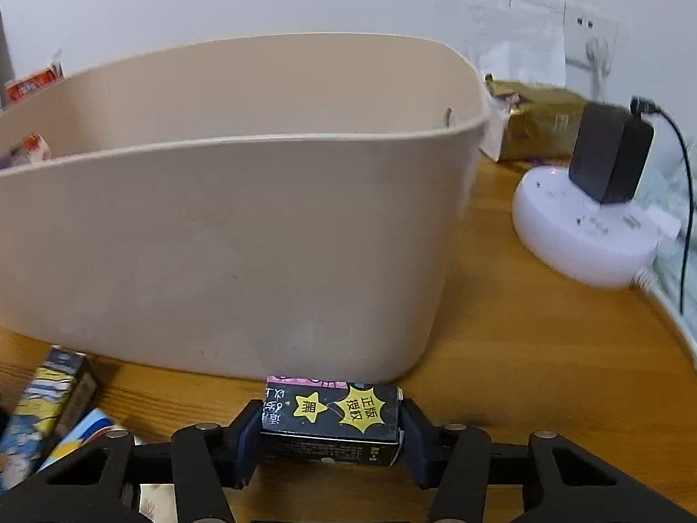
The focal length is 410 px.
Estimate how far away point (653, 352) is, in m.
0.18
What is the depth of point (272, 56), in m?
0.23
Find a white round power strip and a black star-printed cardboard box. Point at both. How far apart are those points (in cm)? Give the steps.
White round power strip: pixel (596, 244), depth ~ 20.5 cm
Black star-printed cardboard box: pixel (309, 418), depth ~ 12.4 cm
Difference across the image ~ 18.1 cm
Depth difference = 20.5 - 12.4 = 8.1 cm
Distance = sqrt(difference across the image**2 + depth difference**2) = sqrt(18.1**2 + 8.1**2) = 19.8 cm
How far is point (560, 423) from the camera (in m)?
0.16
